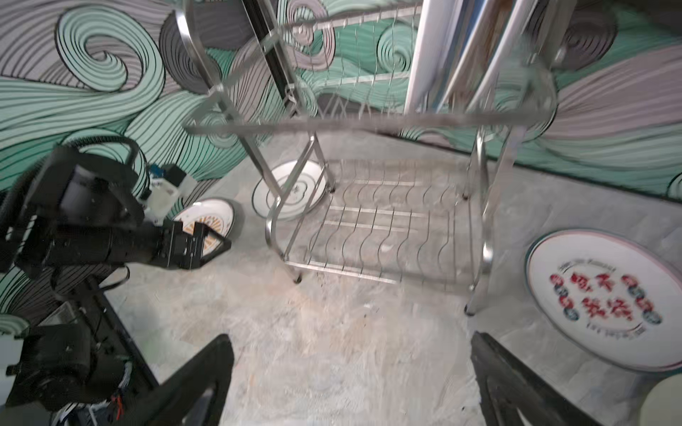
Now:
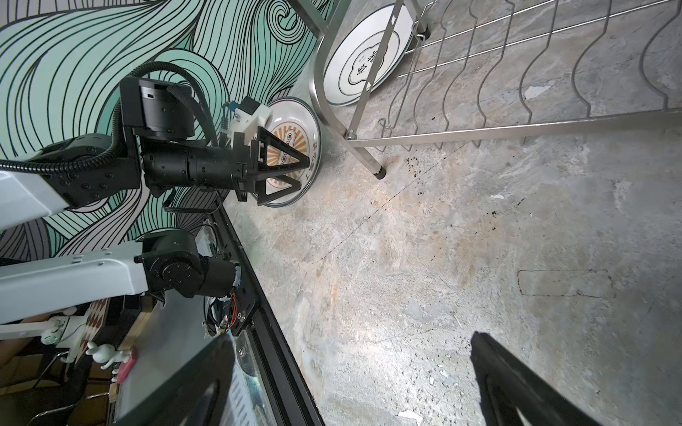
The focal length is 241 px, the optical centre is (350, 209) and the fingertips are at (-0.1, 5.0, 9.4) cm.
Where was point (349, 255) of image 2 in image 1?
[268, 345]
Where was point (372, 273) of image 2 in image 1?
[286, 359]
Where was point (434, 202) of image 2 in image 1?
[332, 306]
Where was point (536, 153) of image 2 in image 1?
[385, 283]
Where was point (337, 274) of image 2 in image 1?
[256, 362]
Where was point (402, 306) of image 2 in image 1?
[309, 383]
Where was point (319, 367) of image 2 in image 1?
out of view
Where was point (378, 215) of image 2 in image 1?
[294, 312]
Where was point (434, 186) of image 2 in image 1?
[333, 294]
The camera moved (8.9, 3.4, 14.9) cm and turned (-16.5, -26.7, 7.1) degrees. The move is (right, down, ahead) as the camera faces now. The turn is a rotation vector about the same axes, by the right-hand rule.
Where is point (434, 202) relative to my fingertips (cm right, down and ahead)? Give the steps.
Same point in image 1: (332, 306)
Lens distortion: small, but non-square pixels can throw off triangulation
Depth ≈ 27.0 cm
Right of the camera = (x − centre x) × depth / focal length = (434 − 350) × 27.0 / 241 = 9.4 cm
Down from the camera = (y − centre y) × depth / focal length = (202 − 209) × 27.0 / 241 = -0.8 cm
From the fingertips = (right, down, depth) − fingertips = (9.4, -0.8, 27.0) − (-0.1, 5.0, 9.4) = (9.5, -5.8, 17.6) cm
Between the fingers? no
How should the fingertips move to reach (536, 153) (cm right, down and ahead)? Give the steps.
Same point in image 1: (385, 283)
Lens distortion: small, but non-square pixels can throw off triangulation
Depth ≈ 22.4 cm
Right of the camera ≈ 17.3 cm
Down from the camera ≈ -5.0 cm
From the fingertips = (right, down, depth) − fingertips = (17.3, -5.0, 22.4) − (-0.1, 5.0, 9.4) = (17.4, -10.0, 13.0) cm
Between the fingers? no
